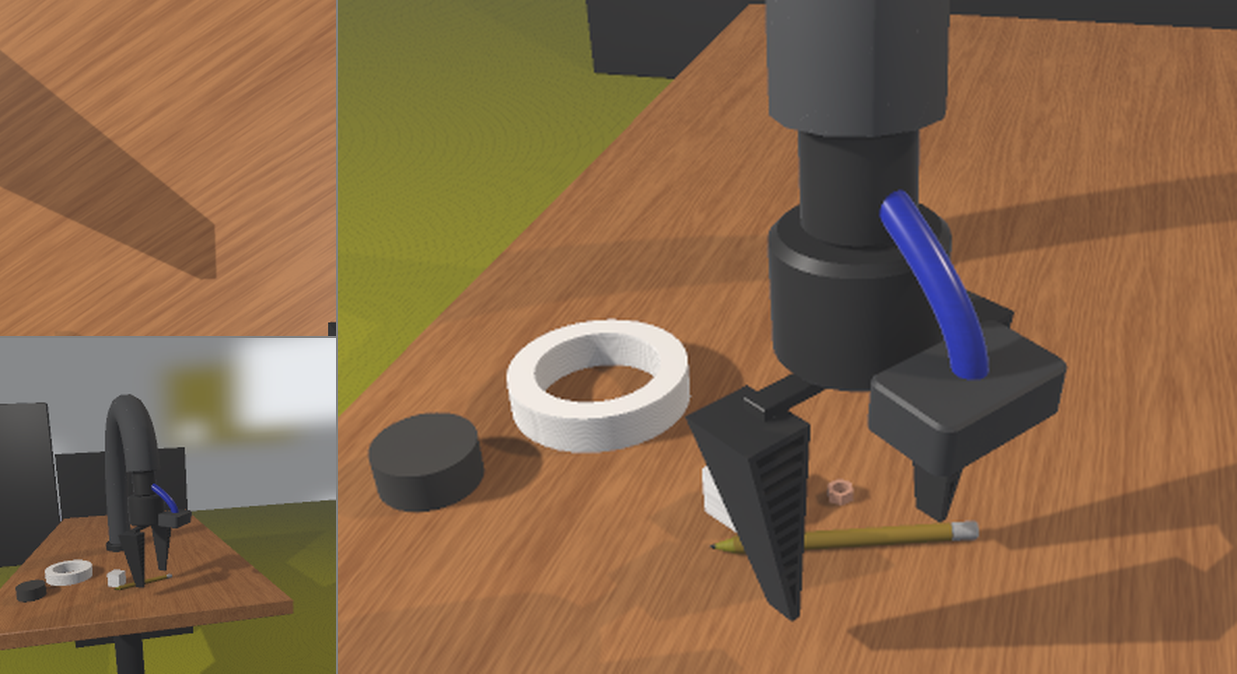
camera range to the spot at (284, 275): 5.9 inches
camera-to-spot at (143, 166) distance: 5.7 inches
straight-line distance the spot at (256, 237) to the spot at (85, 174): 2.2 inches
the spot at (257, 16) camera distance: 5.4 inches
the spot at (171, 130) to the spot at (241, 88) straight line: 1.0 inches
